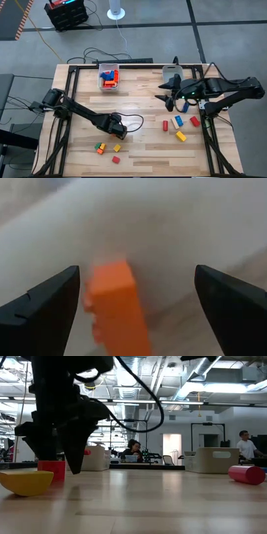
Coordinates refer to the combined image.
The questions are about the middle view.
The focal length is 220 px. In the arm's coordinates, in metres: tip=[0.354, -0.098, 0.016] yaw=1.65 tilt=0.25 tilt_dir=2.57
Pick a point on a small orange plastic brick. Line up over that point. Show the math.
Small orange plastic brick: at (114, 306)
Spot straight below the gripper: (132, 270)
Error right in the image: about -0.015 m
Error up in the image: about -0.006 m
Image right, in the arm's axes = (cos(yaw), sin(yaw)) = (cos(1.65), sin(1.65)) = (-0.079, 0.997)
Image up, in the arm's axes = (-sin(yaw), cos(yaw)) = (-0.997, -0.079)
Move = error right * image right + error up * image up = -0.015 * (-0.079, 0.997) + (-0.006) * (-0.997, -0.079) = (0.007, -0.014) m
New position = tip + move = (0.354, -0.098) + (0.007, -0.014) = (0.361, -0.112) m
Length of the move = sqrt(0.007^2 + (-0.014)^2) = 0.016 m
Lined up before moving (within 0.02 m)? 0.016 < 0.02, so yes
